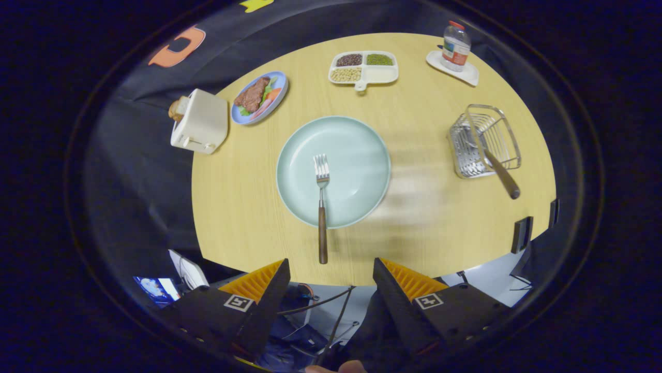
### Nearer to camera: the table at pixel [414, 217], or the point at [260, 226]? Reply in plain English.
The table at pixel [414, 217] is in front.

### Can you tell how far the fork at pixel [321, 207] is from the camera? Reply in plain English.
About 264mm from the camera.

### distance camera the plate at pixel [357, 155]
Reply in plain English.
The depth is 278mm.

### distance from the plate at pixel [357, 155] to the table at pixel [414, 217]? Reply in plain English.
About 152mm.

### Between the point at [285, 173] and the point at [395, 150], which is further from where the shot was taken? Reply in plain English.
The point at [285, 173] is farther.

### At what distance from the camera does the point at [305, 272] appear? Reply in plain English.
Somewhere near 290mm.

